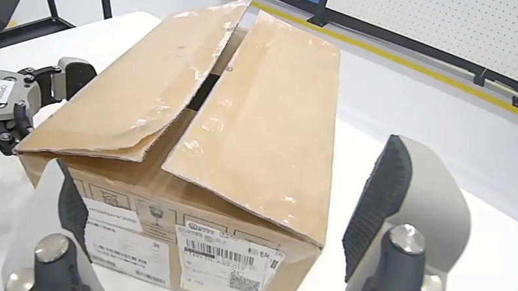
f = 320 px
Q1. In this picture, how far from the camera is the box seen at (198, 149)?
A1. 230 mm

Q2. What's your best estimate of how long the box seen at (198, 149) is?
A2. 347 mm

